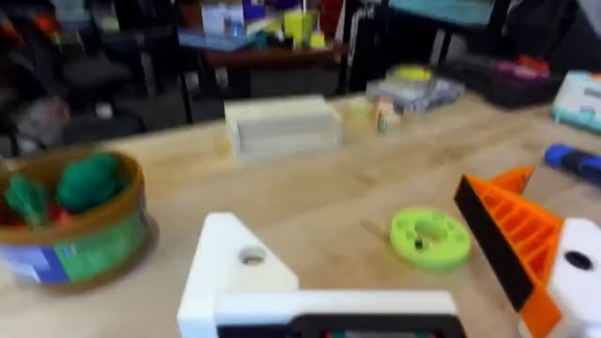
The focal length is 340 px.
Input: Grasp planning: width of the green disc located at x=431, y=238?
Output: 3.5 inches
Input: For the log: distance between the bucket located at x=76, y=221 and the blue screwdriver located at x=573, y=161?
Output: 25.9 inches
Input: Where along the depth axis is the bucket located at x=76, y=221, counting from the camera?
Output: 11.0 inches
Input: camera to the green disc located at x=431, y=238 distance pls
Output: 16.1 inches
